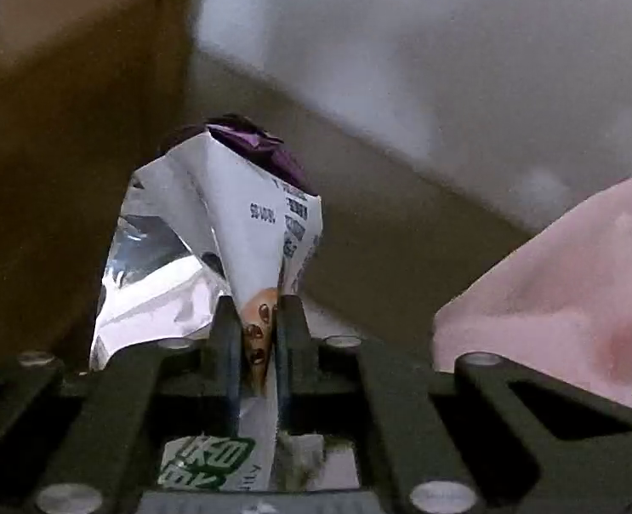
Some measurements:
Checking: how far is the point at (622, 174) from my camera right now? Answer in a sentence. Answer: The camera sees the point at (622, 174) at a depth of 441 mm.
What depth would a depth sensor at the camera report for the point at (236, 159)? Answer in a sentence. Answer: Measured from the camera, the point at (236, 159) is 136 mm away.
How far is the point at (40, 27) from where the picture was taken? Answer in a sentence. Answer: The point at (40, 27) is at a depth of 328 mm.
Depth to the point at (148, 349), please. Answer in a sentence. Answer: The point at (148, 349) is at a depth of 100 mm.
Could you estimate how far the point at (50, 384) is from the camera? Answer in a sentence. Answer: Along the camera's viewing axis, the point at (50, 384) is 84 mm out.
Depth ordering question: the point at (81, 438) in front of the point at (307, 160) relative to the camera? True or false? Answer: true
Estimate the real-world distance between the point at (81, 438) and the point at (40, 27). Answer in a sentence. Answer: The distance separating the point at (81, 438) and the point at (40, 27) is roughly 328 mm.
